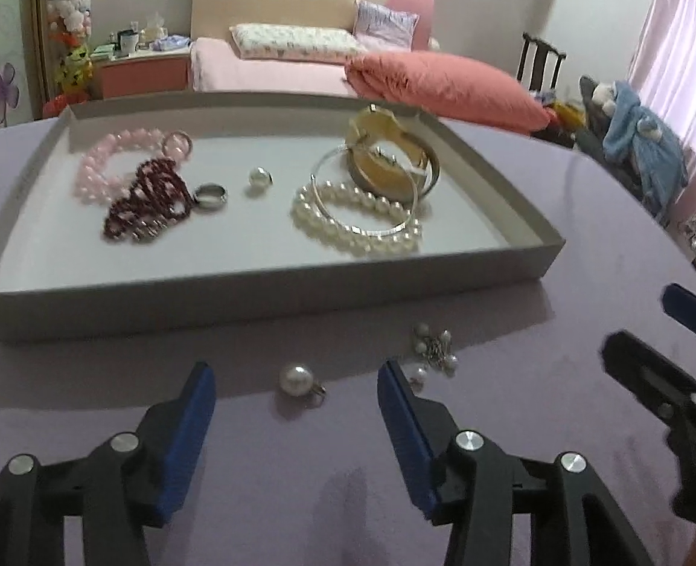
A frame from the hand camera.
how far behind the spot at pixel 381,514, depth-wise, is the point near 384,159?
5.2 inches.
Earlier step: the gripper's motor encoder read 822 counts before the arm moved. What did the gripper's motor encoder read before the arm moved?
It read 822 counts.
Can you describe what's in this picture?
Black and blue gripper fingers reach toward small pearl jewelry on a table, in front of a shallow tray holding bracelets and other jewelry, with a bed in the background.
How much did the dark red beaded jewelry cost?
Can't tell from the photo.
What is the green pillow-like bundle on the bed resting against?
It's not green; it's coral pink.
